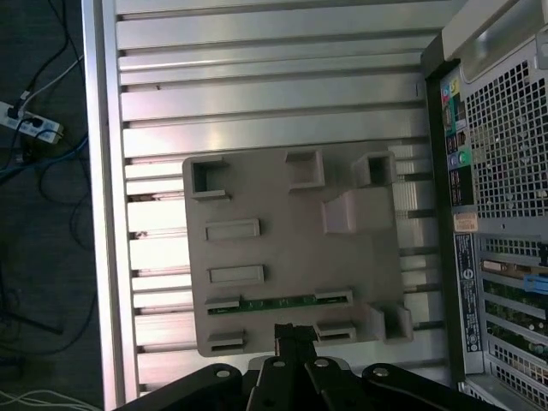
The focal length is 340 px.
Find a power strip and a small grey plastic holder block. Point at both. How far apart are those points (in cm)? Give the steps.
Power strip: pixel (27, 128), depth: about 115.8 cm
Small grey plastic holder block: pixel (373, 169), depth: about 34.2 cm
Difference across the image: about 97.7 cm
Depth difference = 115.8 - 34.2 = 81.6 cm
Total distance = sqrt(difference across the image^2 + depth difference^2) = sqrt(97.7^2 + 81.6^2) = 127.3 cm
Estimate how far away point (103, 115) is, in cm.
36.4
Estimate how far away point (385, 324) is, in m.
0.332
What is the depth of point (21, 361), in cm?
115.1
